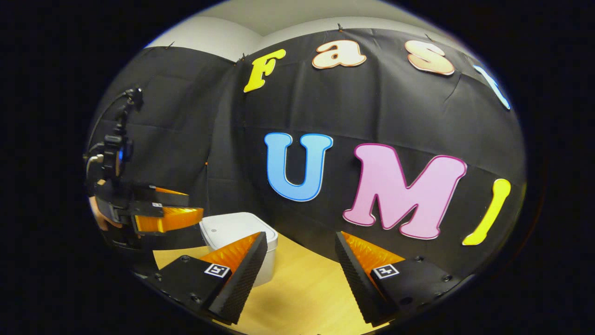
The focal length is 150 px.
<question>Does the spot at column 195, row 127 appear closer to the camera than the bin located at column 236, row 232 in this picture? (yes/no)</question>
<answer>No</answer>
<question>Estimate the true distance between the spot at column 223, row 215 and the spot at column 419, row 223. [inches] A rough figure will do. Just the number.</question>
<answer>27</answer>
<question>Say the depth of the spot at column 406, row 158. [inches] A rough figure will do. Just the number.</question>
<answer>14</answer>
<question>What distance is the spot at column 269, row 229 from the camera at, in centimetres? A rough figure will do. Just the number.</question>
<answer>44</answer>
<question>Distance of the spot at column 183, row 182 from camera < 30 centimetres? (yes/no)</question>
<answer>No</answer>
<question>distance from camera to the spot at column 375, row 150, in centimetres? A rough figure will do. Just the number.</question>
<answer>41</answer>
